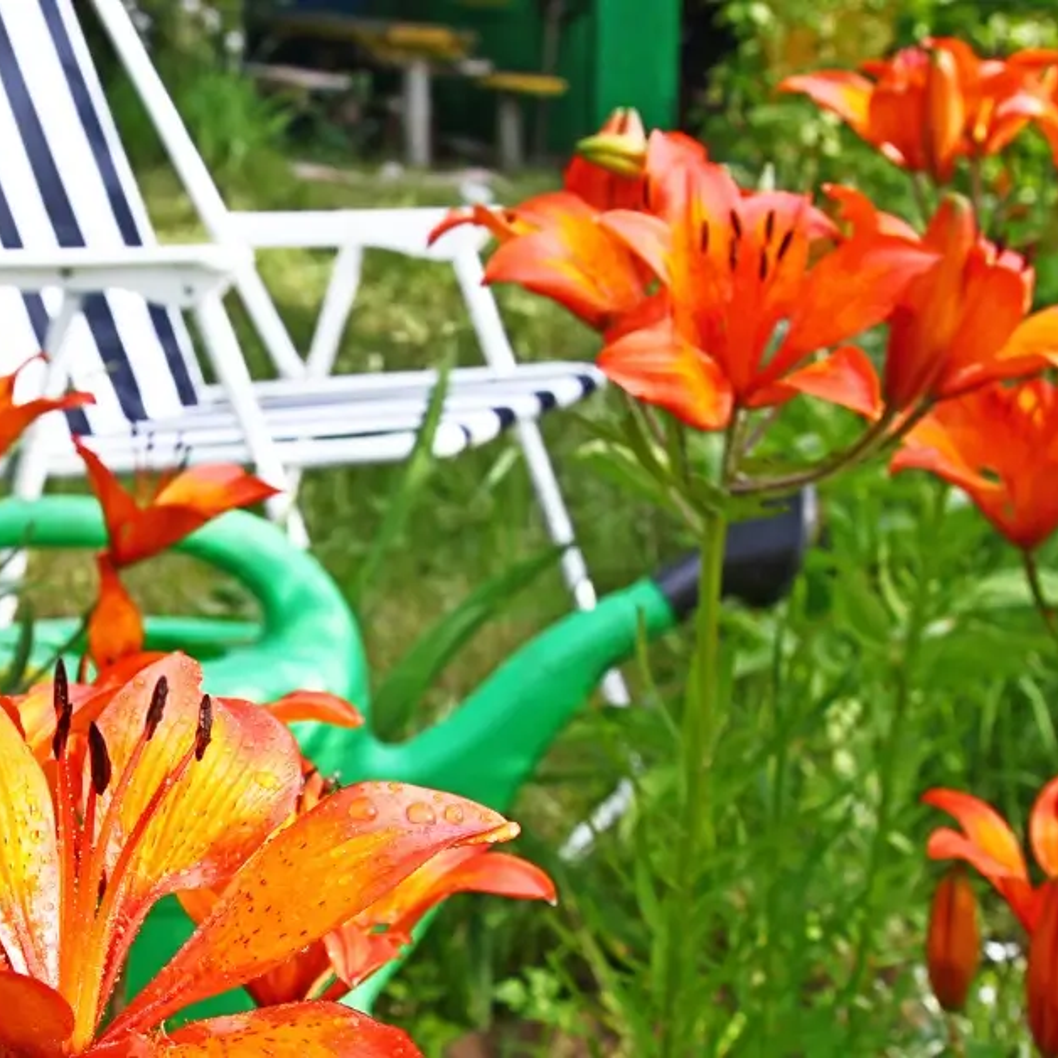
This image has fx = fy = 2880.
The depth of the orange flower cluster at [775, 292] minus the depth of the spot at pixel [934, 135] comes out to -36.6 cm.
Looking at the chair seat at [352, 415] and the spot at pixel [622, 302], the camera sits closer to the spot at pixel [622, 302].
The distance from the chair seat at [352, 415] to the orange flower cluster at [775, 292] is 153.9 cm.
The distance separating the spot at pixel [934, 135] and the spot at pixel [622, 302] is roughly 38.1 cm.
